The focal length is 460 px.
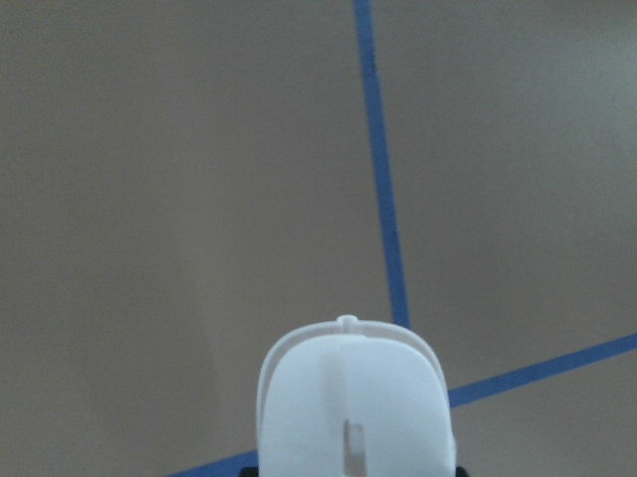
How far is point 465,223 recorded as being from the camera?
27.0cm

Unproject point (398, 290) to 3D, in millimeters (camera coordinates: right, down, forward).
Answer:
(44, 28, 254)

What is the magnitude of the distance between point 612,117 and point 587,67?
3.8 centimetres

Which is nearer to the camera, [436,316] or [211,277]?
[211,277]

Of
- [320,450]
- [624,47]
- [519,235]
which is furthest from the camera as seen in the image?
[624,47]

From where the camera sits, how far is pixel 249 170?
230mm

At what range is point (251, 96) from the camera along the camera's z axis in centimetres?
23.2

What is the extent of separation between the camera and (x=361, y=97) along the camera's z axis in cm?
25.1

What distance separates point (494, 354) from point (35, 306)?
240mm

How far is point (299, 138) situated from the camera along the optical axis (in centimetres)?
23.9

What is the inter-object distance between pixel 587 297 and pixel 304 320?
0.191m

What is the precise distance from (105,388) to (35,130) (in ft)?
0.384

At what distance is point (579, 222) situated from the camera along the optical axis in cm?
29.8

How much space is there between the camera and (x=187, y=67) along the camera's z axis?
222 millimetres

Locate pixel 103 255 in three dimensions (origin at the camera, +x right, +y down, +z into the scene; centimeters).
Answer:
(-9.6, 0.7, 20.7)

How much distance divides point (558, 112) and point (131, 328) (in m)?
0.282

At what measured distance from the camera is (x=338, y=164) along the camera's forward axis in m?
0.245

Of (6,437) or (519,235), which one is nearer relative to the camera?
(6,437)

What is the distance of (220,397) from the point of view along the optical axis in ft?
0.724

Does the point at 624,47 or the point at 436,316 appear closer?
the point at 436,316

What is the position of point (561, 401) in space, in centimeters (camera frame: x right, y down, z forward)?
(15.1, 10.1, 28.6)

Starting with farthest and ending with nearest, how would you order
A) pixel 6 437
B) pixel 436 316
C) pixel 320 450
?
1. pixel 436 316
2. pixel 6 437
3. pixel 320 450

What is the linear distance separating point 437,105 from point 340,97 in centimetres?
6.0
